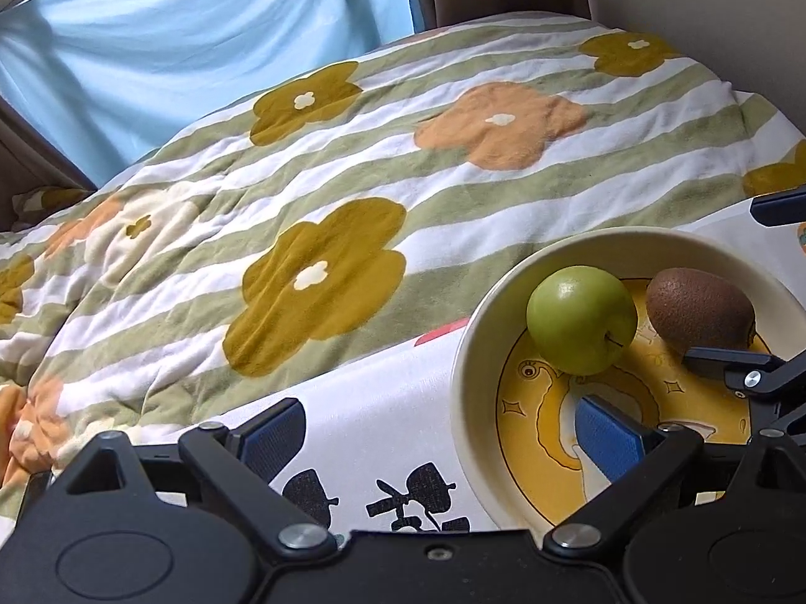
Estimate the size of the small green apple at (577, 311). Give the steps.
True span ≈ 5.4 cm
Endpoints: (554, 272), (610, 365)
Apparent span = √((610 − 554)² + (365 − 272)²) = 109 px
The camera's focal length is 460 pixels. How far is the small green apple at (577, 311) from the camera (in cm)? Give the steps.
Distance from the camera = focal length × true span ÷ apparent span = 460 × 5.4 ÷ 109 = 22.8 cm
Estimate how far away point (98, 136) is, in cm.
110.1
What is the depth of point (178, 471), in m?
0.083
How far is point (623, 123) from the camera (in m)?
0.698
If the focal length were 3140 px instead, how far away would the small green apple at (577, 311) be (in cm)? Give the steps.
Distance from the camera = focal length × true span ÷ apparent span = 3140 × 5.4 ÷ 109 = 155.6 cm
